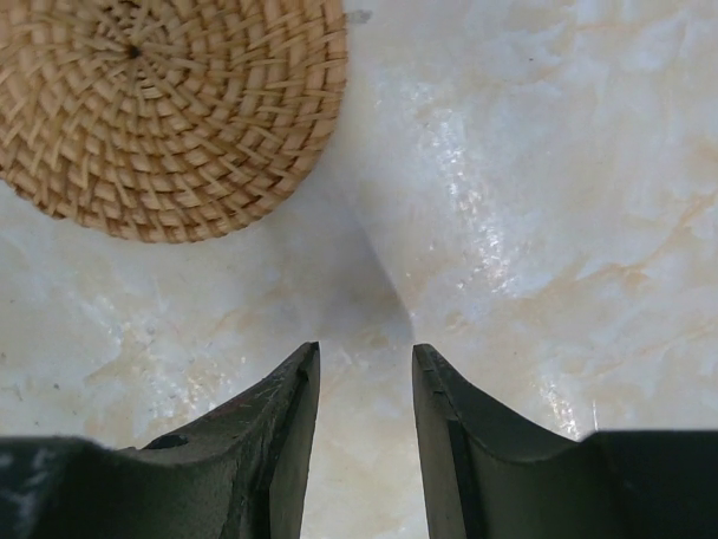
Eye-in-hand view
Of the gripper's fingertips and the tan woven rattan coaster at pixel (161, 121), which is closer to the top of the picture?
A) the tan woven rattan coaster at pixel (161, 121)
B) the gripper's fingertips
A) the tan woven rattan coaster at pixel (161, 121)

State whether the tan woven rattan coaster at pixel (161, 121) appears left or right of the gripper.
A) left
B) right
A) left

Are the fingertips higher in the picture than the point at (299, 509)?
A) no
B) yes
B) yes

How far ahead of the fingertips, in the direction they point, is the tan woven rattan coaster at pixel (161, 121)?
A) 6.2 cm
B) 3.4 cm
B) 3.4 cm

